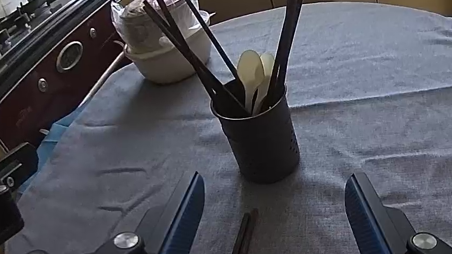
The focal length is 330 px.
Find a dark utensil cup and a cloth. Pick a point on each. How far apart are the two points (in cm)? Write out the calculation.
Dark utensil cup: pixel (264, 145), depth ≈ 33.2 cm
Cloth: pixel (405, 97), depth ≈ 42.9 cm
Difference across the image ≈ 20.0 cm
Depth difference = 42.9 − 33.2 = 9.7 cm
Straight-line distance = √(difference across the image² + depth difference²) = √(20.0² + 9.7²) = 22.2 cm
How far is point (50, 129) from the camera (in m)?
0.592
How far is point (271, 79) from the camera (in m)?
0.336
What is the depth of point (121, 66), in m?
0.864
